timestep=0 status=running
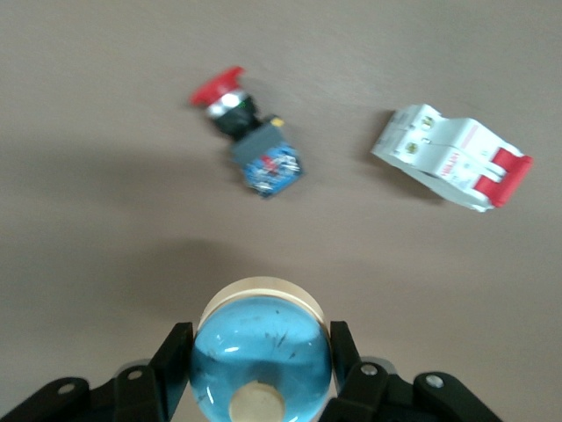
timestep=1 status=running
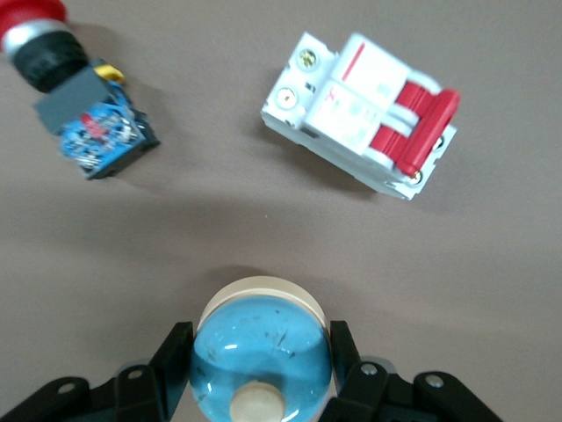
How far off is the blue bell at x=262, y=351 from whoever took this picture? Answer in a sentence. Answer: The camera is separated from the blue bell at x=262, y=351 by 122 mm.
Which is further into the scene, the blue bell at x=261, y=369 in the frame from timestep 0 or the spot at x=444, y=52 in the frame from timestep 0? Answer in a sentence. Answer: Of the blue bell at x=261, y=369 in the frame from timestep 0 and the spot at x=444, y=52 in the frame from timestep 0, the one with the larger depth is the spot at x=444, y=52 in the frame from timestep 0.
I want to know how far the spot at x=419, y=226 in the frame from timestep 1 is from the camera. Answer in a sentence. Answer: The image puts the spot at x=419, y=226 in the frame from timestep 1 at a depth of 193 mm.
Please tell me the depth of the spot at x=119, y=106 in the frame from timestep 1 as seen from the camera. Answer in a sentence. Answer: The depth of the spot at x=119, y=106 in the frame from timestep 1 is 149 mm.
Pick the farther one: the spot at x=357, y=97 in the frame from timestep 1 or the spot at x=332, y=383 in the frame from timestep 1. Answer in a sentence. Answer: Seen from the camera, of the spot at x=357, y=97 in the frame from timestep 1 and the spot at x=332, y=383 in the frame from timestep 1 the further one is the spot at x=332, y=383 in the frame from timestep 1.
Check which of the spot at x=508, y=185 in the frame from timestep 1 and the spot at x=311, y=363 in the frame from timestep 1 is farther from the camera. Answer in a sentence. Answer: As for the spot at x=508, y=185 in the frame from timestep 1 and the spot at x=311, y=363 in the frame from timestep 1, the farther away is the spot at x=508, y=185 in the frame from timestep 1.
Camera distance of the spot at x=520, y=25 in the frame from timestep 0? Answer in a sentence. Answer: The image puts the spot at x=520, y=25 in the frame from timestep 0 at a depth of 236 mm.
